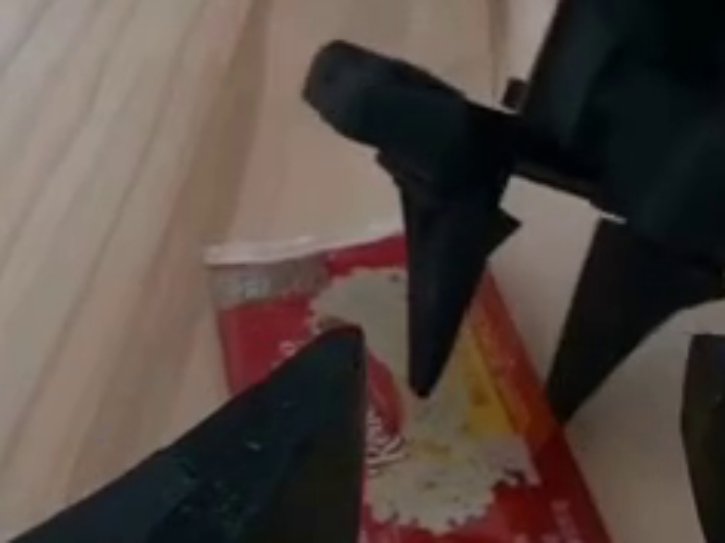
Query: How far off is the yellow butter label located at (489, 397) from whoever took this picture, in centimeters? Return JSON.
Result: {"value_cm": 35.8}
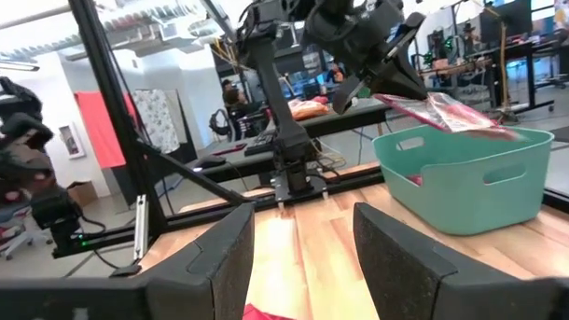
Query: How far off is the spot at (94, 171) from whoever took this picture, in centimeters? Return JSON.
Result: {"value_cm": 448.9}
